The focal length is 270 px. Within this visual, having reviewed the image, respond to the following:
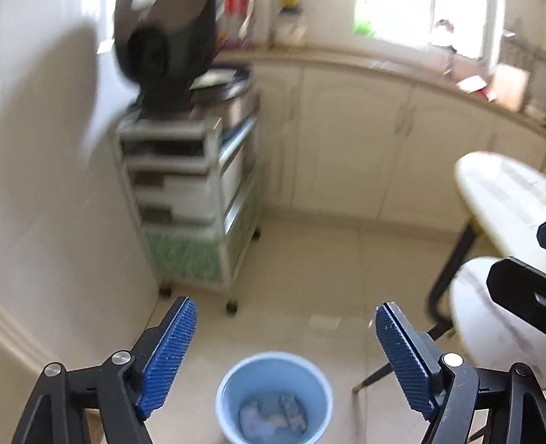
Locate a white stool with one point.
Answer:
[497,319]

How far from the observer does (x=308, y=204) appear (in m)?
1.551

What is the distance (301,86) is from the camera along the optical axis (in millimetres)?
1139

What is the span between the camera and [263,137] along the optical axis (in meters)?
1.330

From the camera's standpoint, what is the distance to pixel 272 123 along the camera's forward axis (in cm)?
127.6

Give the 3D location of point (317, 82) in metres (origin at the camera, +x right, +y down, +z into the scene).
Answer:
(0.193, -0.621, 1.118)

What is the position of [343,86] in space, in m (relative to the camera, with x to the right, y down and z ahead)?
(0.308, -0.608, 1.107)

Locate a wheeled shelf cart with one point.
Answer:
[193,205]

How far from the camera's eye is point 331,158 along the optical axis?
4.429ft

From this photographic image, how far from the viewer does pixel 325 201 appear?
1.516 meters

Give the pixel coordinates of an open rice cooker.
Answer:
[171, 45]

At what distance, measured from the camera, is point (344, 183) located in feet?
4.683

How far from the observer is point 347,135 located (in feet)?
4.119

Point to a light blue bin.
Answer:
(274, 402)
